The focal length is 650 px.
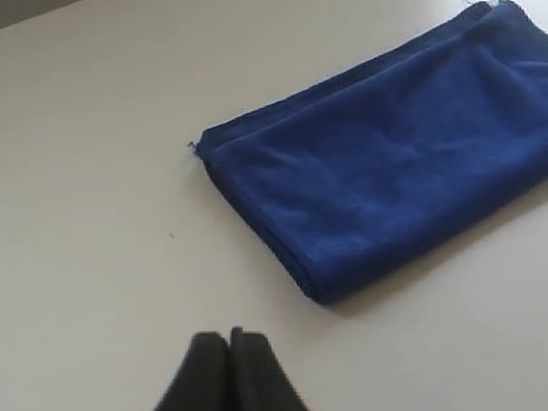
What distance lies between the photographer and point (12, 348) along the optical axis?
0.390 m

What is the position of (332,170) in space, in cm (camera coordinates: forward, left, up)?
(46.4, -4.1, 2.5)

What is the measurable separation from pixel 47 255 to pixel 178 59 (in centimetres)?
24.3

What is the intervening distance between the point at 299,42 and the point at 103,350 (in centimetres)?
34.3

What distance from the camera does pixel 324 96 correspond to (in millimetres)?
522

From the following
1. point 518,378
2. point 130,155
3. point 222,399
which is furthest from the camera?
point 130,155

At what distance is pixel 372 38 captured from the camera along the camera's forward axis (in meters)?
0.595

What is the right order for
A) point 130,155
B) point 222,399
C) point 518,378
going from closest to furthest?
point 222,399 < point 518,378 < point 130,155

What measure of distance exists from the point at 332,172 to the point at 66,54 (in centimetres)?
32.1

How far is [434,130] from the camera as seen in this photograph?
487mm

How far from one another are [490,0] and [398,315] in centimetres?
33.5

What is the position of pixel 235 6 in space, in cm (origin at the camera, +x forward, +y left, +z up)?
(66.3, 3.9, 20.1)

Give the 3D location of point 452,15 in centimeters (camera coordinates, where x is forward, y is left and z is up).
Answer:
(60.7, -15.9, 17.0)

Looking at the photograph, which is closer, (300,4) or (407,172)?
(407,172)

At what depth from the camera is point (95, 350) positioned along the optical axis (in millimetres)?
386

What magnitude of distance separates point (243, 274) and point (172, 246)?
0.184 feet

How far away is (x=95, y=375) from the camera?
373mm

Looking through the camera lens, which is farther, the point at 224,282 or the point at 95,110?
the point at 95,110

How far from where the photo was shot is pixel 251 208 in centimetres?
44.1

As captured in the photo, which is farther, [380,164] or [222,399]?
[380,164]

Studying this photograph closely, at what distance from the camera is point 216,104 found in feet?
1.794

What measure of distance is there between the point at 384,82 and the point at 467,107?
0.063m

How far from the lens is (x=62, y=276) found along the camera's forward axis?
42.8 cm
